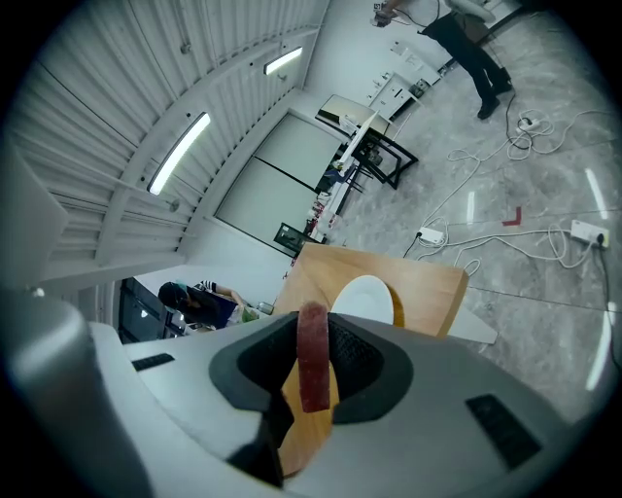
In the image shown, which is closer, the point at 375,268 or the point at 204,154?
the point at 375,268

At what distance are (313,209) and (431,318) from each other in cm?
366.1

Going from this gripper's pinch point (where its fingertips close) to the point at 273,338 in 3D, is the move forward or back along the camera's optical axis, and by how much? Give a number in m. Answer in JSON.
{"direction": "back", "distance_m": 0.032}

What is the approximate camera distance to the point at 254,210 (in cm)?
339.2

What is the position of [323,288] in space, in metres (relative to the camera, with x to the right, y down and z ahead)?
(0.028, 0.125, 0.411)

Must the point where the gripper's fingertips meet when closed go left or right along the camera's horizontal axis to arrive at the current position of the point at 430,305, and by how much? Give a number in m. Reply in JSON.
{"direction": "right", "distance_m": 0.137}

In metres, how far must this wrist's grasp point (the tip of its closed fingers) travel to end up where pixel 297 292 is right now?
0.553

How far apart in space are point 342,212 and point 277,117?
3.193m

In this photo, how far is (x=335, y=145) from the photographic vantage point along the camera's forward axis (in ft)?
12.546

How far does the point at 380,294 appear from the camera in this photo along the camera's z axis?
19.7 cm

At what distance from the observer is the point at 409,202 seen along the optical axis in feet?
4.491

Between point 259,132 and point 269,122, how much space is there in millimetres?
444

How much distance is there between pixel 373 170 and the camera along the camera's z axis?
1.997 meters

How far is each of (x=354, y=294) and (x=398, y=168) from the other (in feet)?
7.161

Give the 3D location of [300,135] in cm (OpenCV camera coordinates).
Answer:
(-35.3, -308.3, 359.5)

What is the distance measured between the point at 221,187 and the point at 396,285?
12.604 feet

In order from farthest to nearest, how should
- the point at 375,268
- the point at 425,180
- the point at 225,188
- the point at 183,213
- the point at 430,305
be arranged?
the point at 225,188 > the point at 183,213 > the point at 425,180 > the point at 375,268 > the point at 430,305

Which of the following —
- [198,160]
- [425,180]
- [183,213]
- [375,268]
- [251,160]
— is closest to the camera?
[375,268]

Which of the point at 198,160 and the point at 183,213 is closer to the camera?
the point at 198,160

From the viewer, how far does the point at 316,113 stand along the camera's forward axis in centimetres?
344.0

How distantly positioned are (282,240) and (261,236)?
2.986 ft

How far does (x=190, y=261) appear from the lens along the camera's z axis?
2.823m

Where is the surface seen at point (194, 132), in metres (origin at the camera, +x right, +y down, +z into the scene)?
(-1.525, -1.444, 1.306)

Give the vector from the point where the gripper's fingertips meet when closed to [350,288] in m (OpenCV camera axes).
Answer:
(0.079, 0.032, 0.170)

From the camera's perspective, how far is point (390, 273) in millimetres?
213

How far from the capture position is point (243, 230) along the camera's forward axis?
3321mm
